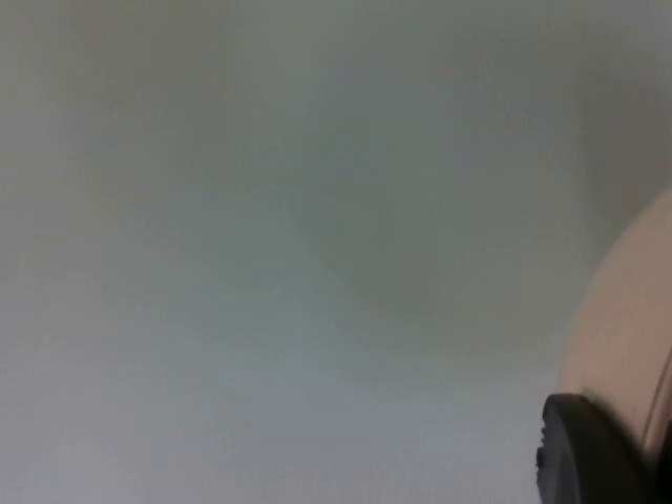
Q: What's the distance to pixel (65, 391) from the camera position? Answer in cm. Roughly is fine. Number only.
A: 25
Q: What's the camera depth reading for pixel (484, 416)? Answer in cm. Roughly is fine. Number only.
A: 26
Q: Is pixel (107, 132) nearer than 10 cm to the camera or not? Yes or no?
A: no
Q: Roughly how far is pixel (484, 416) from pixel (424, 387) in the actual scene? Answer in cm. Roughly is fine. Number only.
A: 3
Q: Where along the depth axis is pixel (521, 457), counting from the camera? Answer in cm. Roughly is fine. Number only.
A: 26
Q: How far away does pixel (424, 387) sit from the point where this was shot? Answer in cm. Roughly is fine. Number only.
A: 26
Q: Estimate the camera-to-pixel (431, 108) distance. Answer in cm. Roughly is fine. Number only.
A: 24
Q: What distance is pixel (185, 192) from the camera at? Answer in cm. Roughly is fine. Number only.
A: 24
